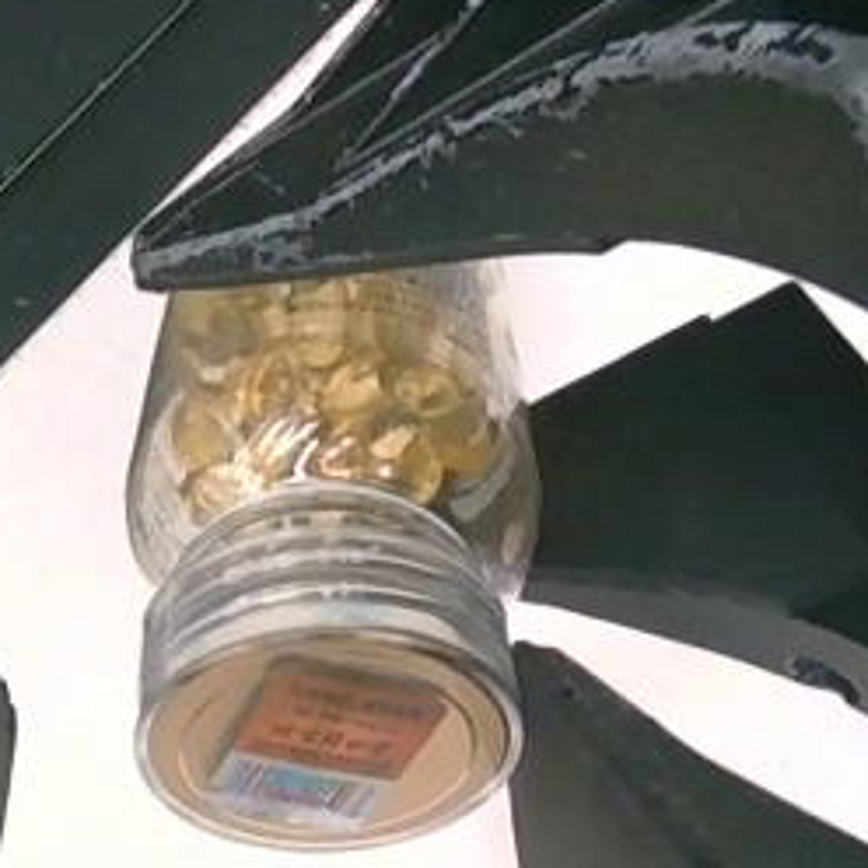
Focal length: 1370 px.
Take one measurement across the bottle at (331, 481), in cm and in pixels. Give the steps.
Actual span ≈ 6.6 cm
Opposite edges: (323, 280), (346, 843)
Apparent span = √((346 - 323)² + (843 - 280)²) = 563 px
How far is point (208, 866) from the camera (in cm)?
44.3
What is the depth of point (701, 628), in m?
0.17
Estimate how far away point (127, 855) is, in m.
0.43
